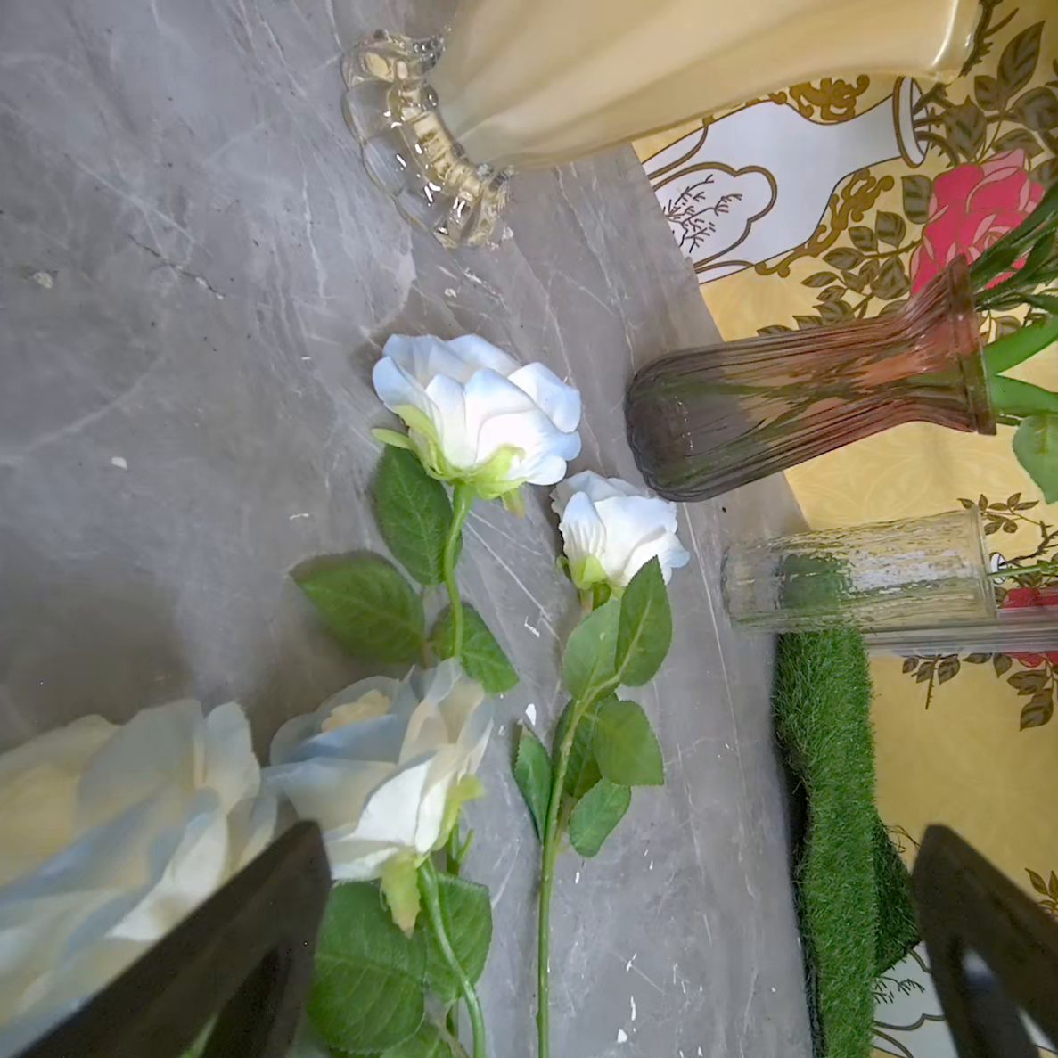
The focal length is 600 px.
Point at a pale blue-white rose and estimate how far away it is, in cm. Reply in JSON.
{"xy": [490, 414], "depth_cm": 23.2}
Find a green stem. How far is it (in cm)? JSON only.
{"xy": [442, 938], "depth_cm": 20.9}
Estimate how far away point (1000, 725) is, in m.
0.797
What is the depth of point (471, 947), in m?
0.227
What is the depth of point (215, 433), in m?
0.199
